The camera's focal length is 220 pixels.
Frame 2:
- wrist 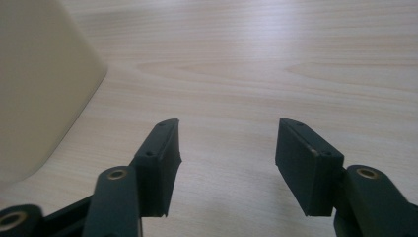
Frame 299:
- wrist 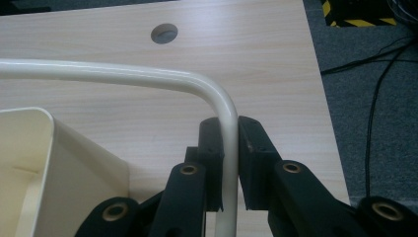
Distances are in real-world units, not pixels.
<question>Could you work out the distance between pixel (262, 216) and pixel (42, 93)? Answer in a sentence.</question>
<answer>From pixel (262, 216) to pixel (42, 93) it is 398 mm.</answer>
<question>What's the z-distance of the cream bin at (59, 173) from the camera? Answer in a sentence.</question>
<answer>The cream bin at (59, 173) sits 161 mm from the camera.</answer>
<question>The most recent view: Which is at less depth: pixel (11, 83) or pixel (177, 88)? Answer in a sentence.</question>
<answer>Out of pixel (11, 83) and pixel (177, 88), closest to the camera is pixel (177, 88).</answer>
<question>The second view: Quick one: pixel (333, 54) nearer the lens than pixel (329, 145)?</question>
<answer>no</answer>
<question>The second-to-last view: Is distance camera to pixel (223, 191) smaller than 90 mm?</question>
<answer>no</answer>
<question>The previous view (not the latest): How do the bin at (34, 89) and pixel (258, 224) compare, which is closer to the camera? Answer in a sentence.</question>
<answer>Comparing how far the bin at (34, 89) and pixel (258, 224) are from the camera, the nearer is pixel (258, 224).</answer>
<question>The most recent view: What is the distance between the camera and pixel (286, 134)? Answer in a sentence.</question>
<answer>From the look of it, pixel (286, 134) is 288 mm from the camera.</answer>
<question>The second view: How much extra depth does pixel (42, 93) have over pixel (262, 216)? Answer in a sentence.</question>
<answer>Relative to pixel (262, 216), pixel (42, 93) is further back by 110 mm.</answer>
